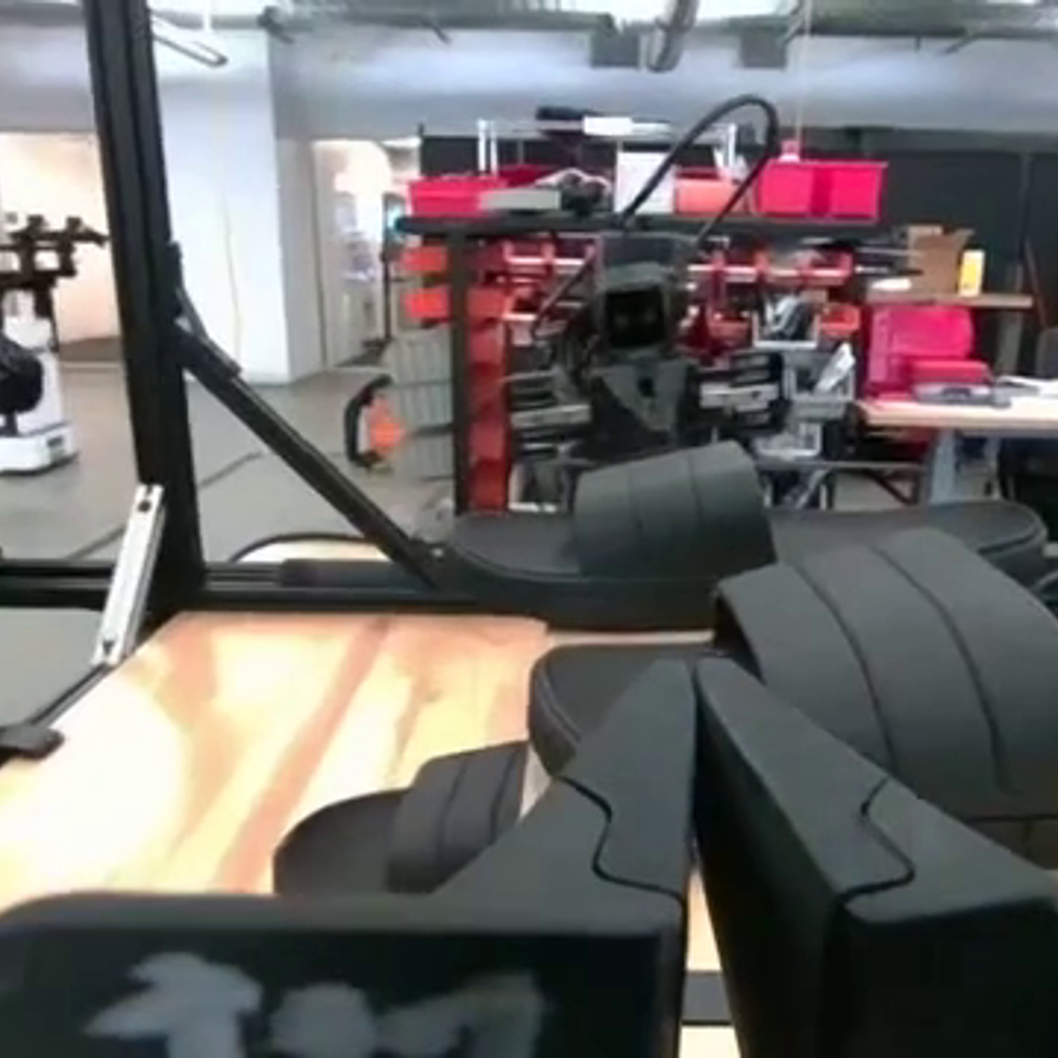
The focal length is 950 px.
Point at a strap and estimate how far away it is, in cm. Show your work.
Pixel: (668, 509)
Edges: (575, 536), (763, 502)
Apparent size = sqrt((763 - 575)^2 + (536 - 502)^2) = 191 px
True size: about 7.6 cm
Distance from the camera = focal length * true size / apparent size = 950 * 7.6 / 191 = 37.8 cm
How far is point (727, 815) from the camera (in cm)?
8.3
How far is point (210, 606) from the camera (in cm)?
77.1
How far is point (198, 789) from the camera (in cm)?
52.1
